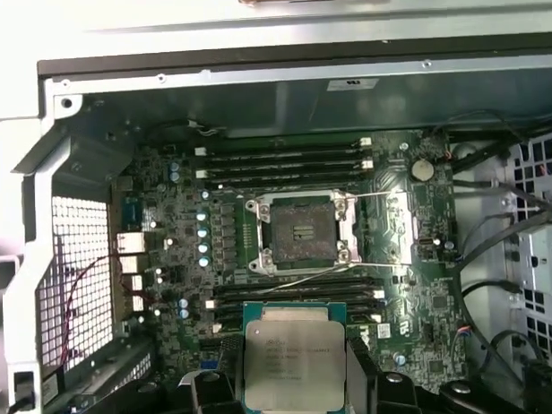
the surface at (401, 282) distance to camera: 32.7 centimetres
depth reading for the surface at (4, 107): 18.0 centimetres
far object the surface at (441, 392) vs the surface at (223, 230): the surface at (223, 230)
